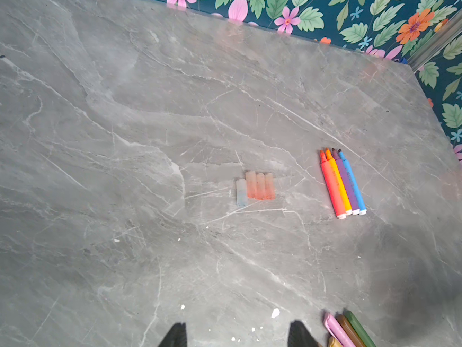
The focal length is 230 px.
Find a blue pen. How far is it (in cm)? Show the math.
Position in the image: (346, 163)
Edge pixels: (342, 152), (364, 214)
Size in pixels = √((364 - 342)² + (214 - 152)²) = 66 px
True size ≈ 11.7 cm
Distance = focal length × true size / size in pixels = 230 × 11.7 / 66 = 40.8 cm
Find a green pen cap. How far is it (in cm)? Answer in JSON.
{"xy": [348, 315], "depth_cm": 32.8}
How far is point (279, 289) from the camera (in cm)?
31.7
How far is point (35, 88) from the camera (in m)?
0.296
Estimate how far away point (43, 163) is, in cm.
27.0
